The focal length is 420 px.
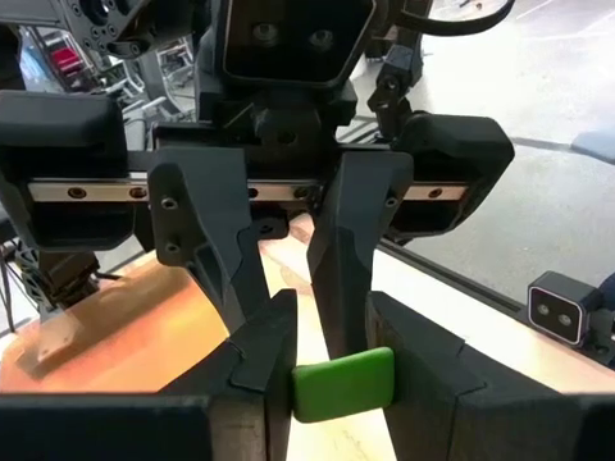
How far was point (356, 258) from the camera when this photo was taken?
13.4cm

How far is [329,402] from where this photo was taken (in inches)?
3.06

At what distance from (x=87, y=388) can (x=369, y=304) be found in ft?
1.66

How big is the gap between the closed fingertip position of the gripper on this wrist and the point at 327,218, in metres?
0.05

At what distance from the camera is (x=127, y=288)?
1.900ft

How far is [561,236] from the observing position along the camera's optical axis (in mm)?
1533

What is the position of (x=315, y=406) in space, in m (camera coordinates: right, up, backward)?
(0.001, -0.033, -0.077)

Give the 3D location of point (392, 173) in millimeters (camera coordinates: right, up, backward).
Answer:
(29, 20, -145)

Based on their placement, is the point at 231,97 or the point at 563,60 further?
the point at 563,60

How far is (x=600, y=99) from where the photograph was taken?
2179 mm

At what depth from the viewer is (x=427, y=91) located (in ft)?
10.15

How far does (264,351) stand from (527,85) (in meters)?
3.04

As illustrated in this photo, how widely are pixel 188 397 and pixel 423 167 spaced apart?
0.501ft

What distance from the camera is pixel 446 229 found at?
7.79 inches

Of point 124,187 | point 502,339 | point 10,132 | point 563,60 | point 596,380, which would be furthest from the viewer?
point 563,60

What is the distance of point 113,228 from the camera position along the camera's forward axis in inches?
6.16

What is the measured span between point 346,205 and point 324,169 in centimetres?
3.0

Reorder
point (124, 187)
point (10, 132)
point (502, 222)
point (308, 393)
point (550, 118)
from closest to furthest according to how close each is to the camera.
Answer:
1. point (308, 393)
2. point (10, 132)
3. point (124, 187)
4. point (502, 222)
5. point (550, 118)

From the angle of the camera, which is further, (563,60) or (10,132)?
(563,60)

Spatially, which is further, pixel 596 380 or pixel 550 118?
pixel 550 118

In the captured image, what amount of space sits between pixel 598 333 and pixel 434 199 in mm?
239

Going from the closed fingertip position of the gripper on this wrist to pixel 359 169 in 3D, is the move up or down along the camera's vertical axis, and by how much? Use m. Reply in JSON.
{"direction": "up", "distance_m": 0.041}

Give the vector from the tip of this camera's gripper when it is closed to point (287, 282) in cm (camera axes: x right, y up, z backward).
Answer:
(-3.3, -4.9, -43.9)

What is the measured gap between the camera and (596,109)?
6.930 ft

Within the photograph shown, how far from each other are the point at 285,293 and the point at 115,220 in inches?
3.42

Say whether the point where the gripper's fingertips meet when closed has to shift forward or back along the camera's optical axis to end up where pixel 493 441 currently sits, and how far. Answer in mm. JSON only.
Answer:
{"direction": "back", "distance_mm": 60}

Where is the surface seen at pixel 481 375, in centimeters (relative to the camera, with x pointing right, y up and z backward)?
(2.6, -2.2, -6.3)
